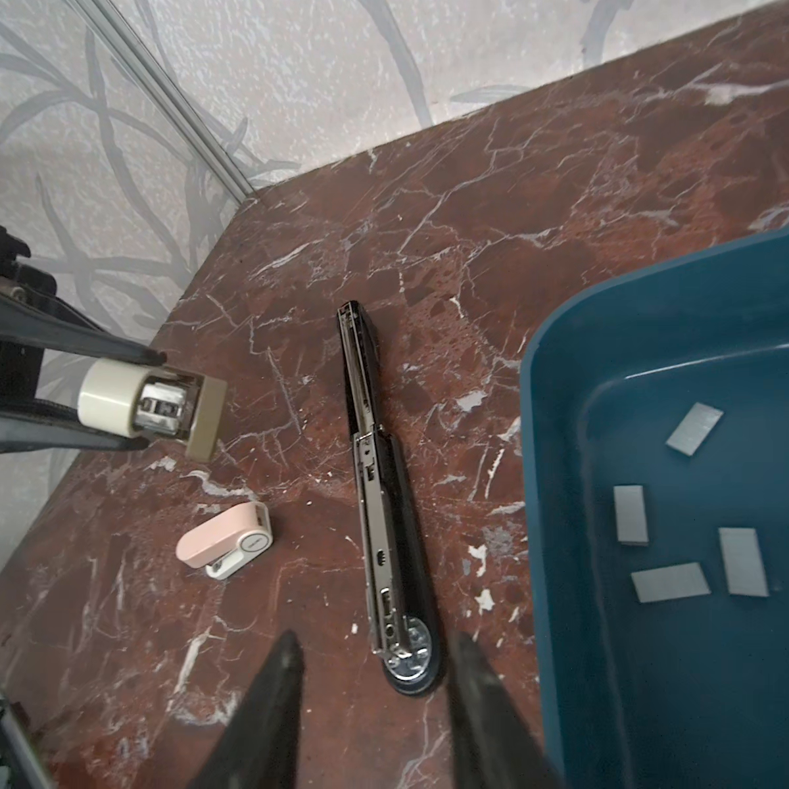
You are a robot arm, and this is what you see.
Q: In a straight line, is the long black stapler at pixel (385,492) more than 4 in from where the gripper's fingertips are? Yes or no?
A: Yes
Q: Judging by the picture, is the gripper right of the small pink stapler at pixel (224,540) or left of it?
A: Right
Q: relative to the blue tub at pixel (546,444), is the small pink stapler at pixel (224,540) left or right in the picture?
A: Left
